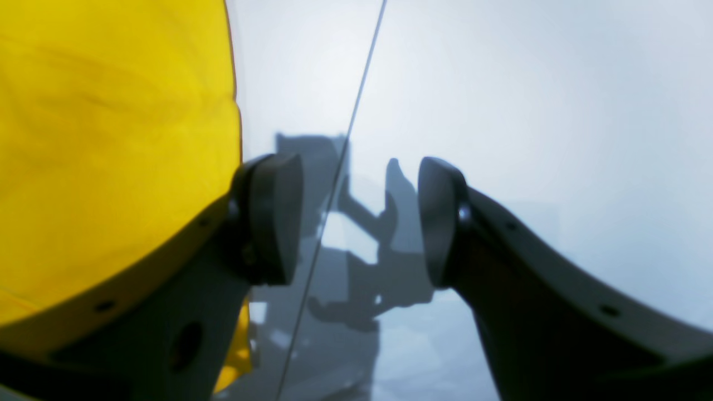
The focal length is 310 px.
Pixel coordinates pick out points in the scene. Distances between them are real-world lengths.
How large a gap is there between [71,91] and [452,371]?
263mm

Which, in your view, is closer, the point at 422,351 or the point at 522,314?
the point at 522,314

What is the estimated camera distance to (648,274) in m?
0.191

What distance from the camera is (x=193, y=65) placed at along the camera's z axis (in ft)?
0.454

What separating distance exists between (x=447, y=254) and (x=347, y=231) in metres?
0.088

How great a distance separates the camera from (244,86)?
5.59 inches

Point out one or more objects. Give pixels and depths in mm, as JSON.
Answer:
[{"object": "T-shirt", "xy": [112, 140], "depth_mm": 145}]

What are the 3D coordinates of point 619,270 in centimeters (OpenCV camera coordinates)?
(16.3, 4.3, 18.8)

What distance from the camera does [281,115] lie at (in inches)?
5.77

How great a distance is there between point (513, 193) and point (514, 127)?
0.036 meters

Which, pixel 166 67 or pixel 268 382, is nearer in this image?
pixel 166 67

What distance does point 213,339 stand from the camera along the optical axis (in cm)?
7.5

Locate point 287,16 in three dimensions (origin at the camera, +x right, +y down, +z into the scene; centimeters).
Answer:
(-3.1, -8.2, 13.5)

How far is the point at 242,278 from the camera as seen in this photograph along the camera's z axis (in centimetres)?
9.0

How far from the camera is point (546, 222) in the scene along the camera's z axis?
0.176 metres

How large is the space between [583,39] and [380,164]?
4.57 inches

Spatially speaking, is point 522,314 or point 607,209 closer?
point 522,314

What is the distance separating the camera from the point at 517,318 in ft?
0.214
